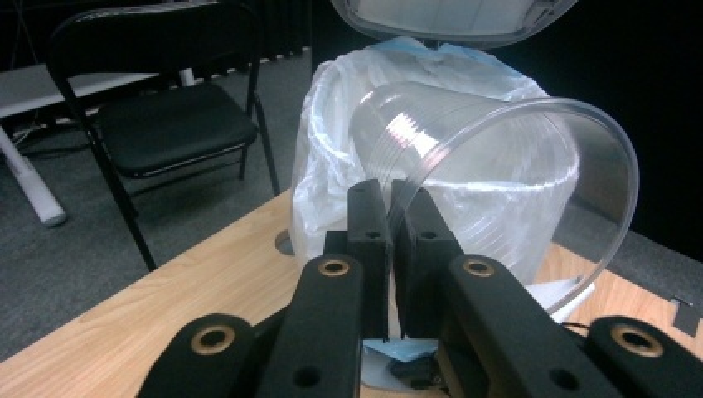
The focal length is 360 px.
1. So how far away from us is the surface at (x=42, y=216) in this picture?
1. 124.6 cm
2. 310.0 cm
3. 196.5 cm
1
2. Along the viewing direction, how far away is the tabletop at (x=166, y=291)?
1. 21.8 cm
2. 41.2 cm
2
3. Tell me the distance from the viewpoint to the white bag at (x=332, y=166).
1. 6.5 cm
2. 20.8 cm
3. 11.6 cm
2
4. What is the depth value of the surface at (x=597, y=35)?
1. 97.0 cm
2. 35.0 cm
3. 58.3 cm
1
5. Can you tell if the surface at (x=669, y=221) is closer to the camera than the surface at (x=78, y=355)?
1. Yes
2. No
2
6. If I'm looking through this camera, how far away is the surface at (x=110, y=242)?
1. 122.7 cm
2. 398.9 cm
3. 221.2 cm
1
